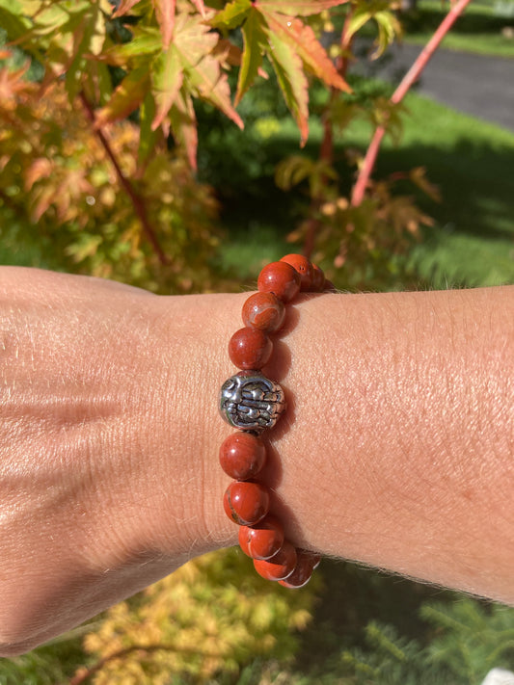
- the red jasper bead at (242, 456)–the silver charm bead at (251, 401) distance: 0.01 m
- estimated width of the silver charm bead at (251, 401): 0.01 m
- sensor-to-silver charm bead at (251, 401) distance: 0.16 m
